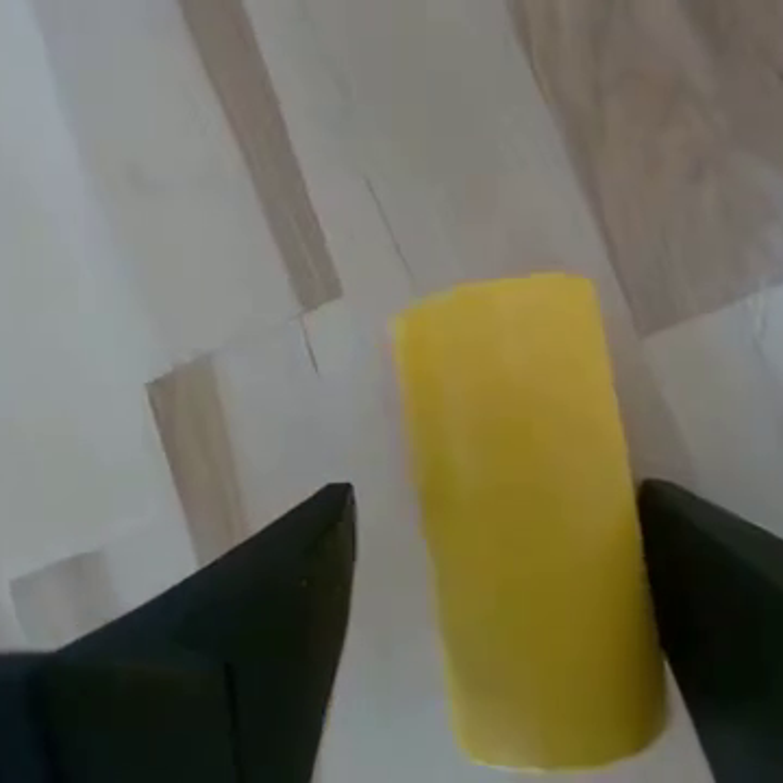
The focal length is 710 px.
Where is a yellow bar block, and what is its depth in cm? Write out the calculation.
Pixel: (520, 464)
Edge pixels: (429, 542), (635, 509)
Span in the image = sqrt((635 - 429)^2 + (542 - 509)^2) = 209 px
Real span: about 2.7 cm
Depth = focal length * real span / span in the image = 710 * 2.7 / 209 = 9.2 cm
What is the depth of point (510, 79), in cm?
11.0
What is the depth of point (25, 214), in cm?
13.7
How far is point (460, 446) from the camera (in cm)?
8.8
